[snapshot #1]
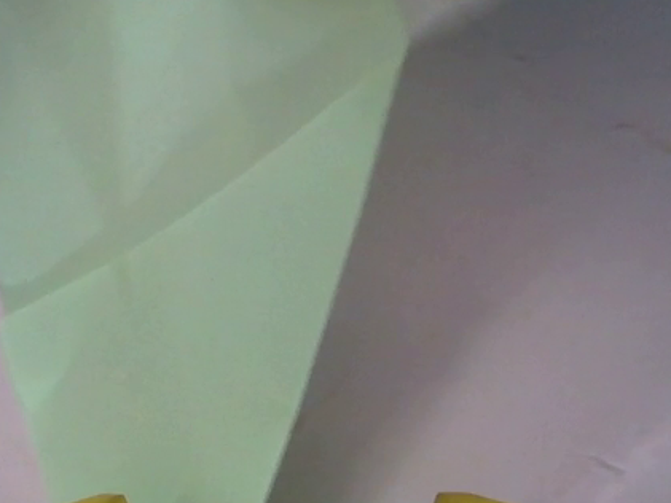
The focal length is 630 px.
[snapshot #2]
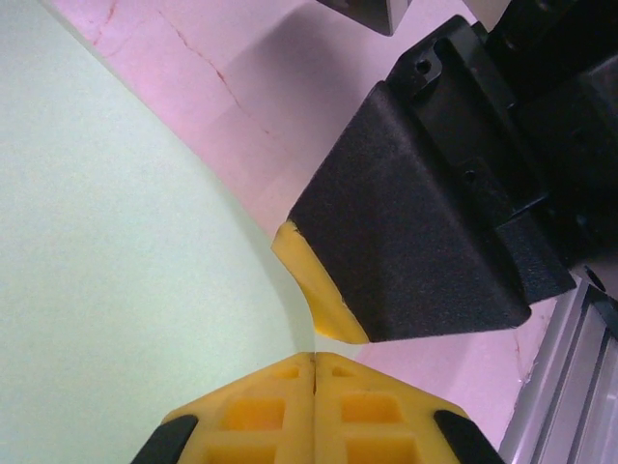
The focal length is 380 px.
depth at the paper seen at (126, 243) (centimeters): 10
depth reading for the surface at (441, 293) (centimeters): 8
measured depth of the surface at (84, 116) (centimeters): 10
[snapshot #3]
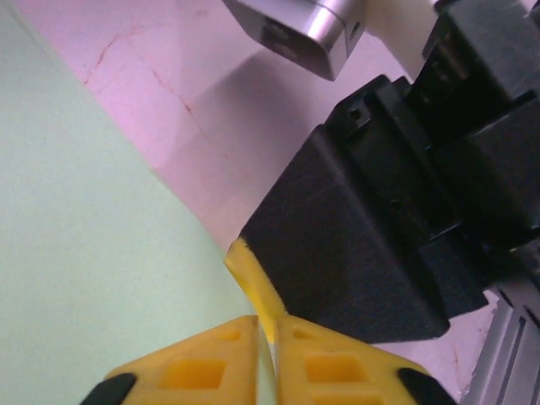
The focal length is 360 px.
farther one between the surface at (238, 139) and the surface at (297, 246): surface at (238, 139)
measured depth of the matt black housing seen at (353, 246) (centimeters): 9
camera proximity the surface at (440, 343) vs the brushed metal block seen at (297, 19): brushed metal block seen at (297, 19)
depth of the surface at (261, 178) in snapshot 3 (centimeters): 15
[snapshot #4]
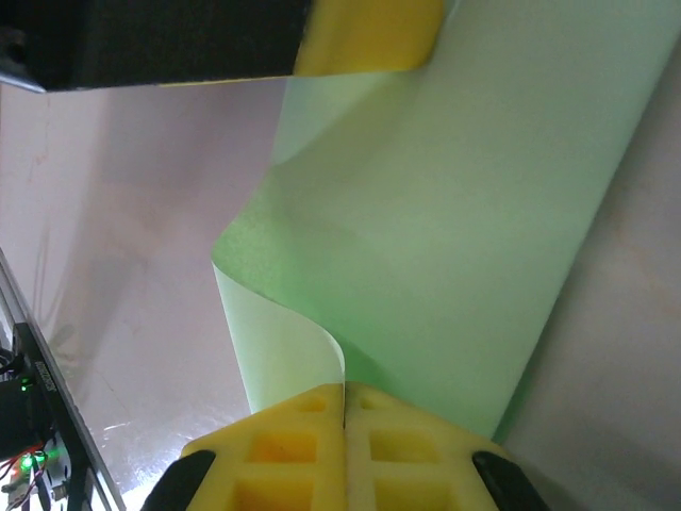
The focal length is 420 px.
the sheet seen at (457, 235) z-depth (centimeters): 9
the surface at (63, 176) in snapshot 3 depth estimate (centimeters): 11
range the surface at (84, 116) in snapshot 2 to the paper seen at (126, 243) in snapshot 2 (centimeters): 4
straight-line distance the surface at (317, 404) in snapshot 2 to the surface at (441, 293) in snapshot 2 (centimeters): 4
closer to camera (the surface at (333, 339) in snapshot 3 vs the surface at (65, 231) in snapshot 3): surface at (333, 339) in snapshot 3
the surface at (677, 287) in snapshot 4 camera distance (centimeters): 7
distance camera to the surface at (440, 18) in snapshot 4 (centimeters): 9
